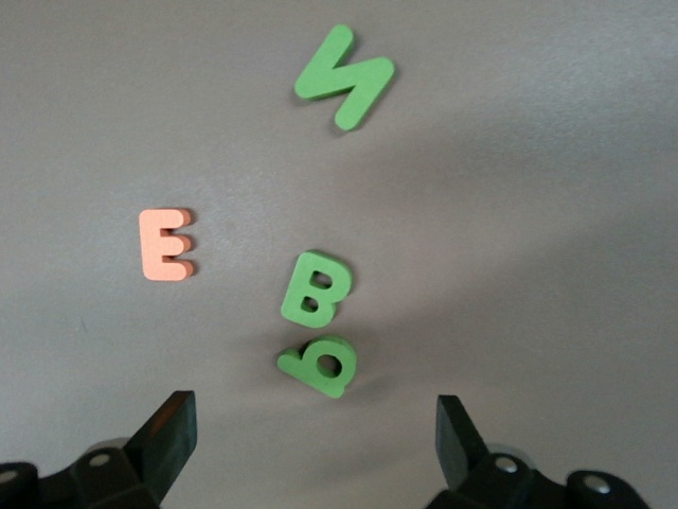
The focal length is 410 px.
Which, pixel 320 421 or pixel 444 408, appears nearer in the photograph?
pixel 444 408

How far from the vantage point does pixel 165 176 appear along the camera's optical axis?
0.595ft

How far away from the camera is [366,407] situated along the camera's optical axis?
0.191m

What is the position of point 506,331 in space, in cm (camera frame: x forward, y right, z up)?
(18.0, 7.2, -3.2)

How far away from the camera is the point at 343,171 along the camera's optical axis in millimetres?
175

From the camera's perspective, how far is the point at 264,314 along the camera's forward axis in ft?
0.616

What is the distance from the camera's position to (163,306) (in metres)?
0.191

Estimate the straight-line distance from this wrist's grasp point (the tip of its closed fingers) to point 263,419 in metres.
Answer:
0.045

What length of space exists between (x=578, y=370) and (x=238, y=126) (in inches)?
7.19

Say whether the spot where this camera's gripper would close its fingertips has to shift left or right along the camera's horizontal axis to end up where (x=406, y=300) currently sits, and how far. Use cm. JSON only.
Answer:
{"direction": "right", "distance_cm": 3.8}

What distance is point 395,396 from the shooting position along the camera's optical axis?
0.620ft

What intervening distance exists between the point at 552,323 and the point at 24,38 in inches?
10.23

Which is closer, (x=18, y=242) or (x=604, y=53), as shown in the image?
(x=604, y=53)

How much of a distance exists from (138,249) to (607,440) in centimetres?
23.1

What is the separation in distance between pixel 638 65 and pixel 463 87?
0.067 m

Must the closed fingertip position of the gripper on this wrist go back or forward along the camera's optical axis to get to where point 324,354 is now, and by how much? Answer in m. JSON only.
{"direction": "forward", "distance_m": 0.023}

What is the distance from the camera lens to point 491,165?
0.169 m

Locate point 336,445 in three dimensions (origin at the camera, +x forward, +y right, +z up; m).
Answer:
(0.195, -0.003, -0.089)

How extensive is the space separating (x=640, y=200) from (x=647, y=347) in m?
0.063

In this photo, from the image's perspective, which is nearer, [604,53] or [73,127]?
[604,53]

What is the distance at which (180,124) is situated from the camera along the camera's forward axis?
177mm

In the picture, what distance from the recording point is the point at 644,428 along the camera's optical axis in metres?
0.182

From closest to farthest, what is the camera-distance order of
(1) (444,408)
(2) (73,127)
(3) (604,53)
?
1. (1) (444,408)
2. (3) (604,53)
3. (2) (73,127)

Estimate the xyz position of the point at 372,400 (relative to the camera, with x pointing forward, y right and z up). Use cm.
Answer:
(19.0, 1.4, -6.5)

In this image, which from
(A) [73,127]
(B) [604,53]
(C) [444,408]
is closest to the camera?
(C) [444,408]

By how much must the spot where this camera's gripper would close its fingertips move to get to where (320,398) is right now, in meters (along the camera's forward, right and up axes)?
(0.028, 0.000, -0.003)

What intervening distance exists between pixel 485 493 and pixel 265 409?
126 millimetres
